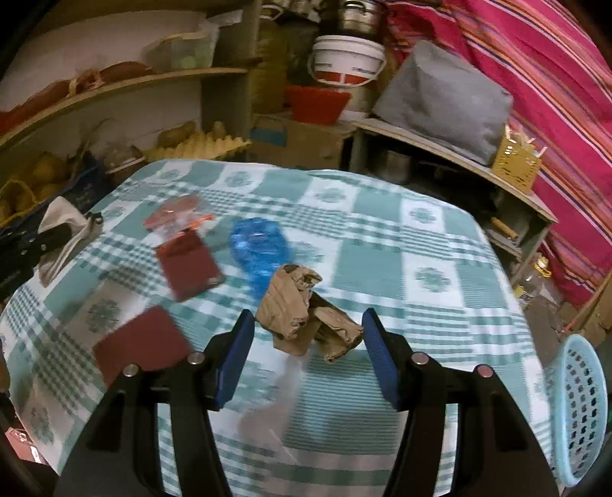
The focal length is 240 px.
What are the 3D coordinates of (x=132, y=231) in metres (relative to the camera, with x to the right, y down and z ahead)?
(-0.240, -0.027, 0.259)

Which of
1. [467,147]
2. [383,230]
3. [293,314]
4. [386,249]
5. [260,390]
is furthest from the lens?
[467,147]

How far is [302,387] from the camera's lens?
0.15 metres

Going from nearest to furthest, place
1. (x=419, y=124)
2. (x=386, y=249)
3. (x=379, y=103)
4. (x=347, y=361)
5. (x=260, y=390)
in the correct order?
(x=260, y=390) → (x=347, y=361) → (x=386, y=249) → (x=419, y=124) → (x=379, y=103)

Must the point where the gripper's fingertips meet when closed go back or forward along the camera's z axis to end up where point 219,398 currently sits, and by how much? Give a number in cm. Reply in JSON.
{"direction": "back", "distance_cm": 7.0}

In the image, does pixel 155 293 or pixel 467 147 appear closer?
pixel 155 293

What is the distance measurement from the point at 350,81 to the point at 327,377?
0.94m

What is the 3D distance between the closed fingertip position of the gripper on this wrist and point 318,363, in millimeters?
64

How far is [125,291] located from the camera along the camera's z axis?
18.9 centimetres

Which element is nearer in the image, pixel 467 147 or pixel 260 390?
pixel 260 390

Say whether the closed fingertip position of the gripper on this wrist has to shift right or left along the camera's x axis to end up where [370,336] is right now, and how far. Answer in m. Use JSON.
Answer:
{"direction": "right", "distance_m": 0.029}

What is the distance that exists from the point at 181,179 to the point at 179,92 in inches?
22.44

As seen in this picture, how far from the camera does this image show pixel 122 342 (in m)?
0.14

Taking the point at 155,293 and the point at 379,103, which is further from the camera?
the point at 379,103

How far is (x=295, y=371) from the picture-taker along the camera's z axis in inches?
6.34

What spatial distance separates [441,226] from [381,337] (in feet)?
1.08

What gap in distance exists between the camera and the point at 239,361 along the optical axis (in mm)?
85

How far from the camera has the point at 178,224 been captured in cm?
22.1

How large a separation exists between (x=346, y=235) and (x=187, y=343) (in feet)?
0.72

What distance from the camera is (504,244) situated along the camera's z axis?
1.980 feet

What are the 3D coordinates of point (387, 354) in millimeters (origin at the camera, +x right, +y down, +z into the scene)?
(30, 39, 79)

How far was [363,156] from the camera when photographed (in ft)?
2.55

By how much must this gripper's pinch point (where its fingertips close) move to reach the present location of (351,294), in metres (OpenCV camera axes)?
(0.042, 0.006, 0.095)

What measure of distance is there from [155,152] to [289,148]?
45.1cm

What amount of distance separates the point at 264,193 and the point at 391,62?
3.018 feet

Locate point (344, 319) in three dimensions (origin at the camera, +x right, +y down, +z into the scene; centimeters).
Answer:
(1.9, 3.5, 11.5)

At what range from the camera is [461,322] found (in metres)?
0.20
